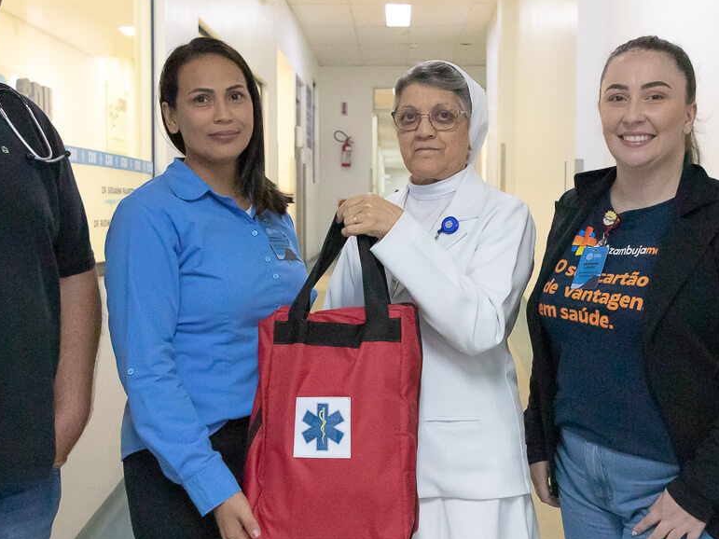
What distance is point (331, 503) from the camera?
48.4 inches

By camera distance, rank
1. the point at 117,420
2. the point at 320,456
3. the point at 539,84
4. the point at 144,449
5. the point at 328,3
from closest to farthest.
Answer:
1. the point at 320,456
2. the point at 144,449
3. the point at 117,420
4. the point at 539,84
5. the point at 328,3

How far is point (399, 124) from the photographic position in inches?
57.9

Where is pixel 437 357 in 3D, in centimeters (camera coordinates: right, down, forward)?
(14, 16, 139)

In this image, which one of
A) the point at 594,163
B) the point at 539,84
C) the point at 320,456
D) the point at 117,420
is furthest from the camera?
the point at 539,84

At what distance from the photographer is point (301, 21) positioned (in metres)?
8.90

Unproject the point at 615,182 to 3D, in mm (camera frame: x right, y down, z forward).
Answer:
(509, -173, 1497)

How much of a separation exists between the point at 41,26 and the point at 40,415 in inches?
82.1

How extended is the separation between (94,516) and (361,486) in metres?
2.32

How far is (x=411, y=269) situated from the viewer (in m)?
1.27

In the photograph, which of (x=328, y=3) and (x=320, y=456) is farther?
(x=328, y=3)

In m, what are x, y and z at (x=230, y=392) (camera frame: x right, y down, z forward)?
(-0.24, 0.23, 1.44)

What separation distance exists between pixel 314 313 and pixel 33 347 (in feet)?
1.59

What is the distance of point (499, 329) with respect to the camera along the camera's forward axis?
132cm

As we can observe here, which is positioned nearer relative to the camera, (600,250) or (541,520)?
(600,250)

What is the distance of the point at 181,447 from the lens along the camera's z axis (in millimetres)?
1333

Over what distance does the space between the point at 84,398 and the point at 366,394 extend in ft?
2.05

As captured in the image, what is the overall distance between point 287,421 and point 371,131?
1121cm

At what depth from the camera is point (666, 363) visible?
4.16 ft

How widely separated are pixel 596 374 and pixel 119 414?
2.63 m

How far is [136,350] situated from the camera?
136 centimetres

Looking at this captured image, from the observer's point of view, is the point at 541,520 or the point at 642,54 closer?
the point at 642,54

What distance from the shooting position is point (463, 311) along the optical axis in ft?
4.19
